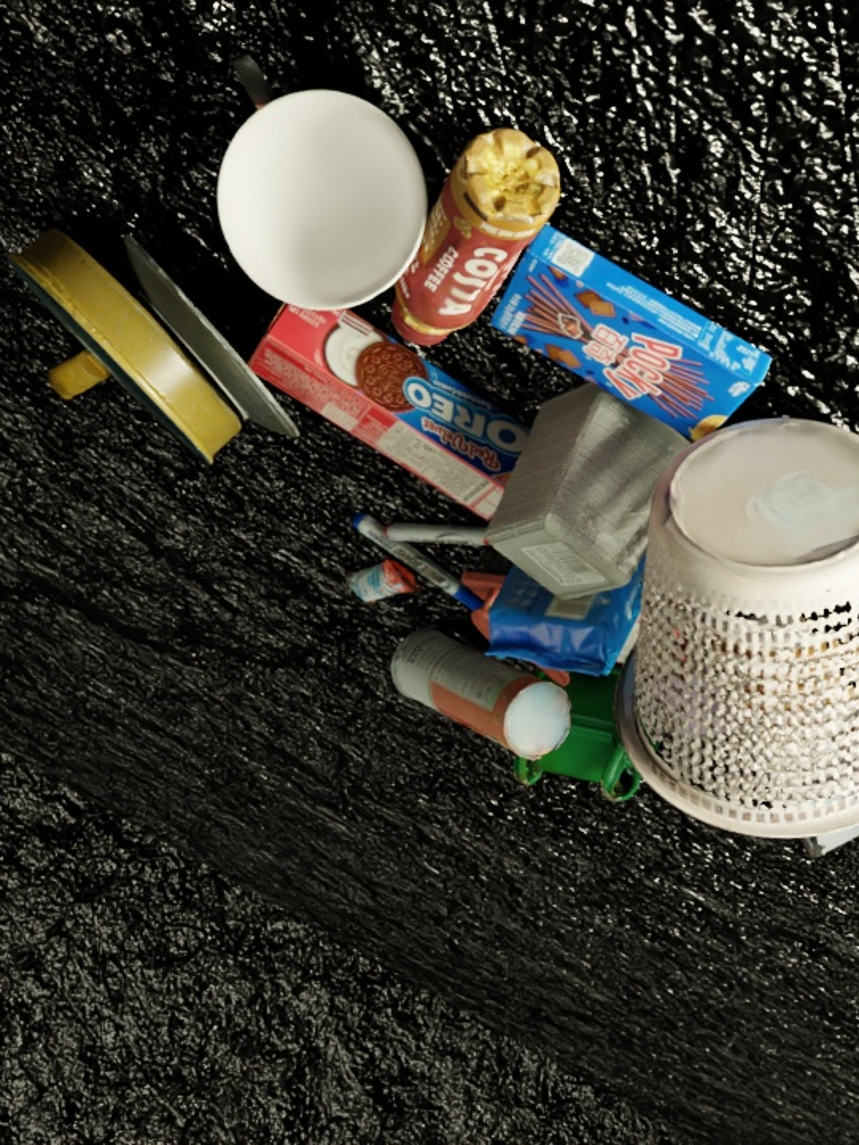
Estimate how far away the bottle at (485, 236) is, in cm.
84.5
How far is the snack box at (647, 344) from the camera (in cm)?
88.0
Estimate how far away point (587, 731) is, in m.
1.290
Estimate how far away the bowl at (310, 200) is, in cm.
83.7
